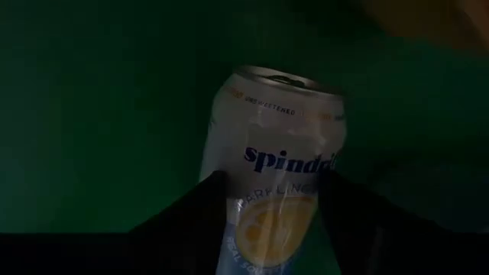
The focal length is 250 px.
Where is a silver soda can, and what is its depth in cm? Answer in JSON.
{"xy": [277, 127], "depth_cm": 9.7}
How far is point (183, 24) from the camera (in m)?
0.13
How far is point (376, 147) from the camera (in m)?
0.18
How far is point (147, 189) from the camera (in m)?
0.17
